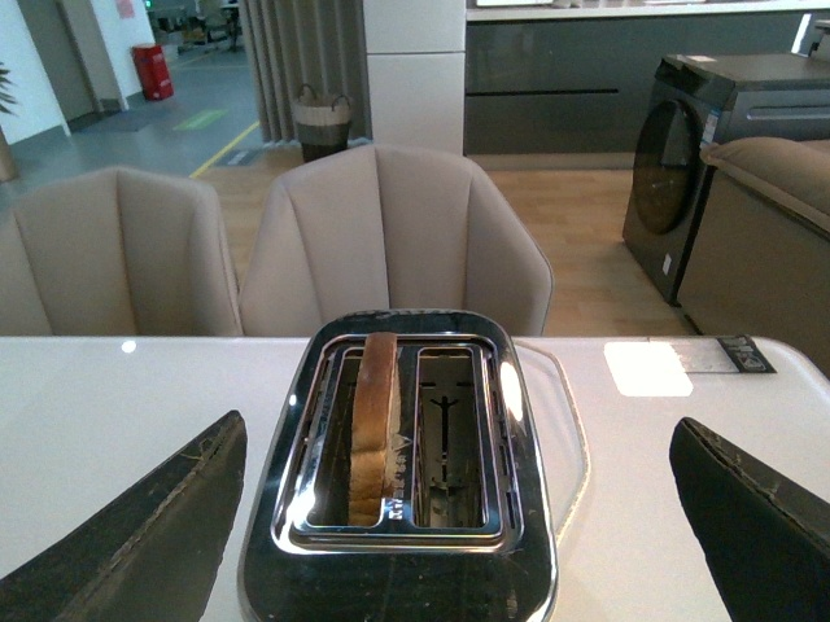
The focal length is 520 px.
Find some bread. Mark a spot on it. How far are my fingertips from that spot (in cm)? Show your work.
Where the fingertips would meet: pixel (455, 432), depth: about 10.0 cm
Bread: pixel (375, 423), depth: about 27.0 cm
Ahead = object depth - fingertip depth = 27.0 - 10.0 = 17.0 cm
Right of the fingertips: about -2.8 cm
Down from the fingertips: about 3.3 cm
Distance = sqrt(ahead^2 + right^2 + down^2) = sqrt(17.0^2 + (-2.8)^2 + 3.3^2) = 17.5 cm
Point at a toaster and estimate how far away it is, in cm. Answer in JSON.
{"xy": [520, 570], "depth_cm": 22.8}
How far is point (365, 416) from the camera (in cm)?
27.4
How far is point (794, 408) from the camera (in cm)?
57.9
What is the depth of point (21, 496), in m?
0.506
